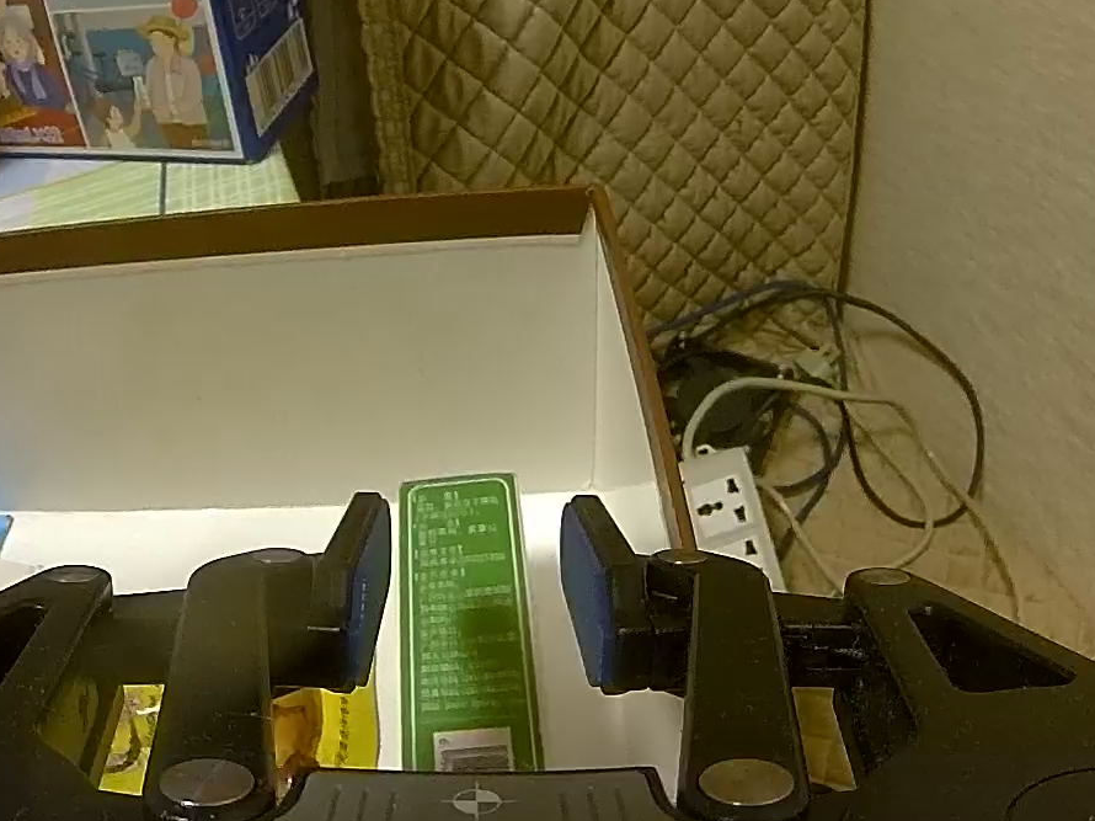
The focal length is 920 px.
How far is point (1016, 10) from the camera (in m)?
0.52
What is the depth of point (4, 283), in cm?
23.3
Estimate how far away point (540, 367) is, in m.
0.26
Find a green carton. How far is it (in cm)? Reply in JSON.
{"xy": [470, 613], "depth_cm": 20.2}
